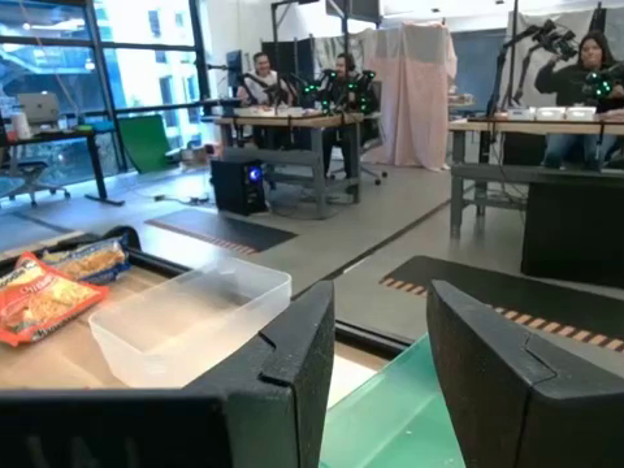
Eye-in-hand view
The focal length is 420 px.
* **measured distance the surface at 572,320 to the surface at 174,108:** 4.48 m
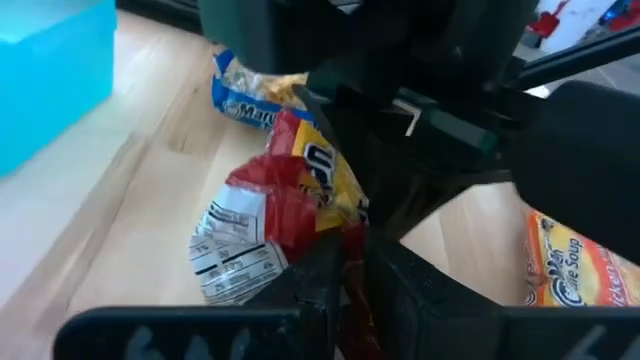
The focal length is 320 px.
* **measured distance the surface at 344,141 to the surface at 92,16:** 0.16 m
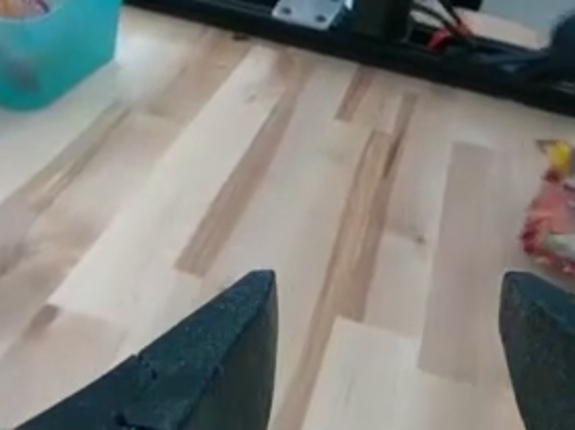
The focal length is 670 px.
* **measured distance the surface at 427,389 to the surface at 21,196:** 0.24 m
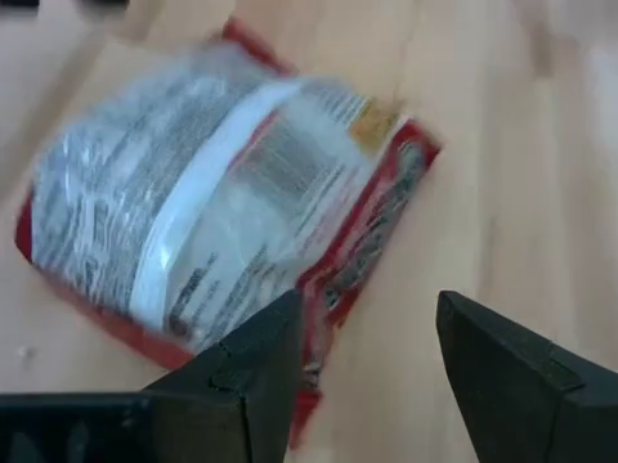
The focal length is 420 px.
* **measured distance the surface at 547,53 to the surface at 142,350:** 0.26 m
